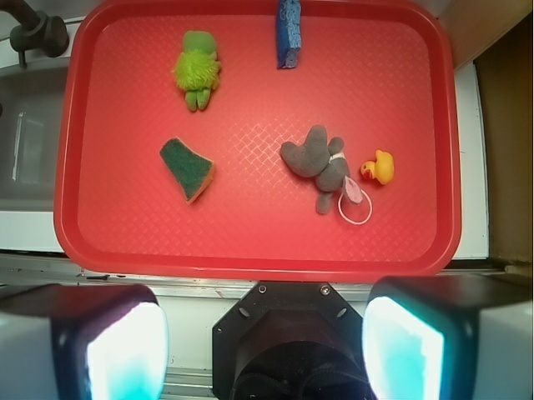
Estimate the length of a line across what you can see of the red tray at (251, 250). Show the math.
Real size ≈ 41.3 cm
Edge pixels: (61, 141), (456, 141)
Size in the image = 456 - 61 = 395 px
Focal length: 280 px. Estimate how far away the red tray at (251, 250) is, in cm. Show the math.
Distance from the camera = focal length * real size / size in the image = 280 * 41.3 / 395 = 29.3 cm
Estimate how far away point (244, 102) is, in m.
0.294
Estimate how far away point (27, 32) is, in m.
0.275
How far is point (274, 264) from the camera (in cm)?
27.6
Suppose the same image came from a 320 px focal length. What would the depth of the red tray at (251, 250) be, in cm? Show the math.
Distance from the camera = focal length * real size / size in the image = 320 * 41.3 / 395 = 33.5 cm
